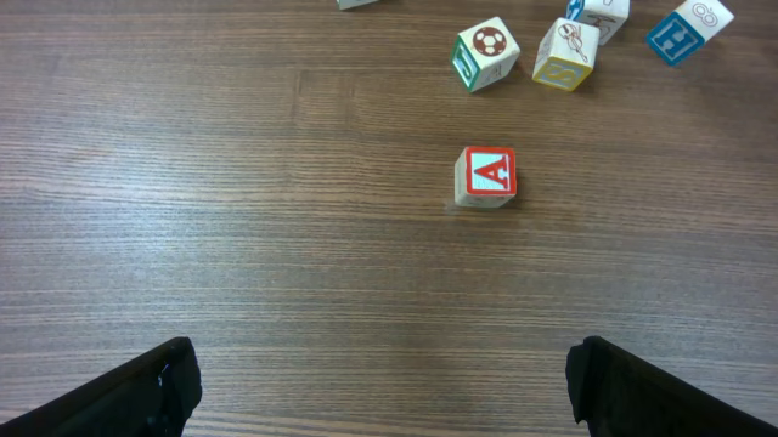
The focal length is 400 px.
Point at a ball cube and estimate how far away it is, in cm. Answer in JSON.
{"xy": [486, 55], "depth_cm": 24.4}
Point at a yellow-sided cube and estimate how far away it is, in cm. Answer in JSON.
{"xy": [565, 55], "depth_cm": 24.7}
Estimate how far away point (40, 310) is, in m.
0.229
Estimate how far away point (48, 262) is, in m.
0.234
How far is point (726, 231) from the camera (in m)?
0.260
